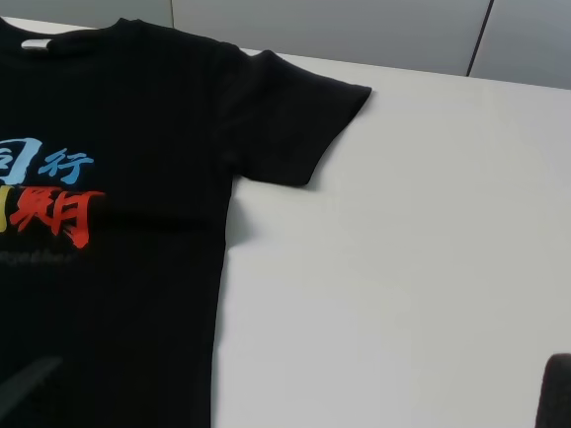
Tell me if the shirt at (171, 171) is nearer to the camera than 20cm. no
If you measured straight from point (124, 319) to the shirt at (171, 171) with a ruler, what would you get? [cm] 14.0cm
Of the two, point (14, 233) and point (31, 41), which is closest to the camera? point (14, 233)
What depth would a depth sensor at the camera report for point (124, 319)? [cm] 38.8cm
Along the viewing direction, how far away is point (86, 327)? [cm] 38.2cm
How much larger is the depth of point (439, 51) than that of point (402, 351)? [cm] 32.9cm
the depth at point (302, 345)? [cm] 39.7cm
